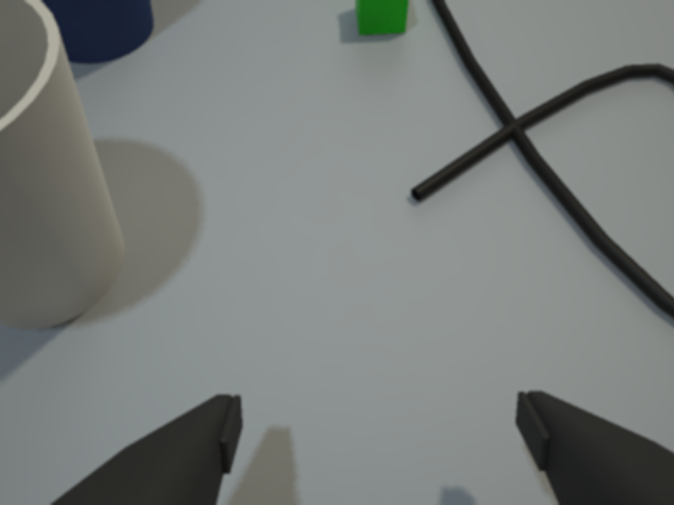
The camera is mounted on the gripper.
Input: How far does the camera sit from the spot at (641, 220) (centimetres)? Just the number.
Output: 24.2
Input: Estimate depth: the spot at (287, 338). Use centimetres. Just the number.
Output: 21.4
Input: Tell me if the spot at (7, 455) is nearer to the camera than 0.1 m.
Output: no
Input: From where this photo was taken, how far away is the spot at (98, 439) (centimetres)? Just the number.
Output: 19.4
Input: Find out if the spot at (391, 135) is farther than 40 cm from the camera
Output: no
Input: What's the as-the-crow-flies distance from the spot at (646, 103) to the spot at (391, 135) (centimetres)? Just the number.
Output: 12.6
